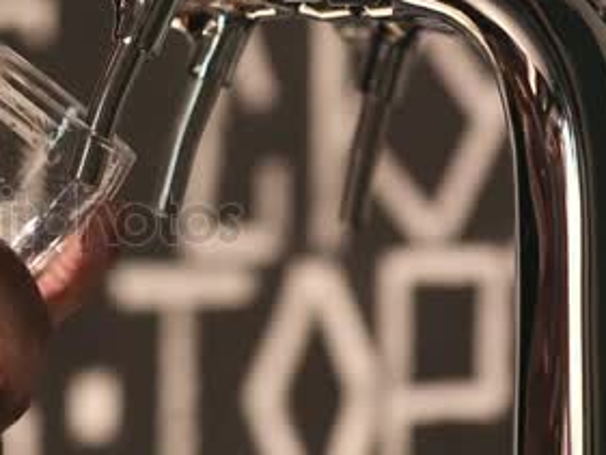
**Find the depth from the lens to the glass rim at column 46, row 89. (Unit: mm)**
1209mm

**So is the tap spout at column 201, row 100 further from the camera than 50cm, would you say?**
yes

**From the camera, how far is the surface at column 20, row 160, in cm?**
121.1cm

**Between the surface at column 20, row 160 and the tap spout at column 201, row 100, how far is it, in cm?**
8.3cm

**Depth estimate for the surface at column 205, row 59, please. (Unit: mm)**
1225mm

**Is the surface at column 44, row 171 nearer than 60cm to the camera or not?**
no

